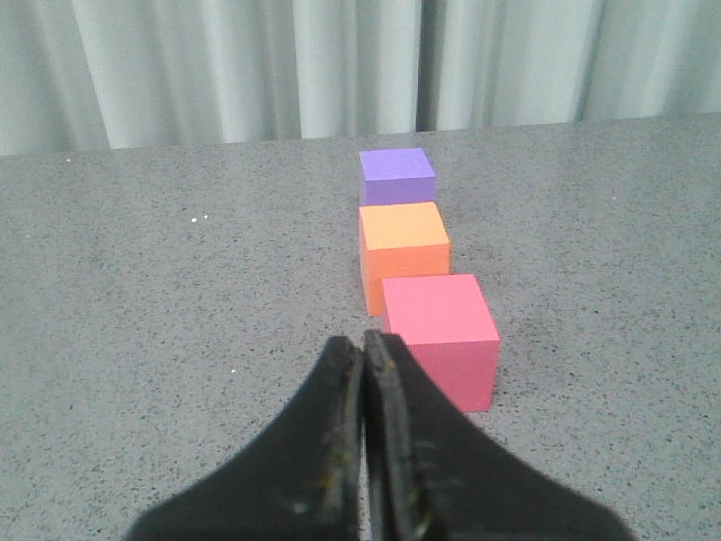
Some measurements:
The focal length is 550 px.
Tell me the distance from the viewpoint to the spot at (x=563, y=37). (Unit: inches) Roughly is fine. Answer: Approx. 26 in
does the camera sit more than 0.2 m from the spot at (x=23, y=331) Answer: Yes
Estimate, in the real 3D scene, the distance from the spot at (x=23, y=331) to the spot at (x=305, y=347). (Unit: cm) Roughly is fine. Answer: Approx. 21 cm
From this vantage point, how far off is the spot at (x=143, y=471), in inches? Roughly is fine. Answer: Approx. 12 in
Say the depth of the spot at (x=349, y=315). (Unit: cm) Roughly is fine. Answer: Approx. 41 cm
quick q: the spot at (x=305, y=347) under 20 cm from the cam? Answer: No
